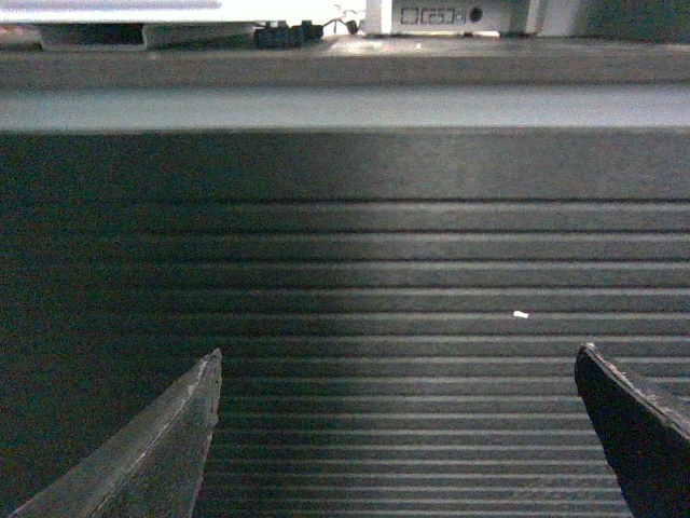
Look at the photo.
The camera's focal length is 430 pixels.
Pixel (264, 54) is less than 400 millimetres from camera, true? Yep.
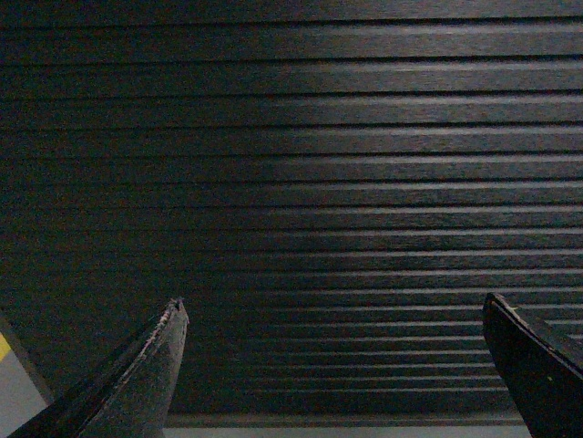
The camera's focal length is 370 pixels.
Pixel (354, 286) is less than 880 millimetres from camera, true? Yep.
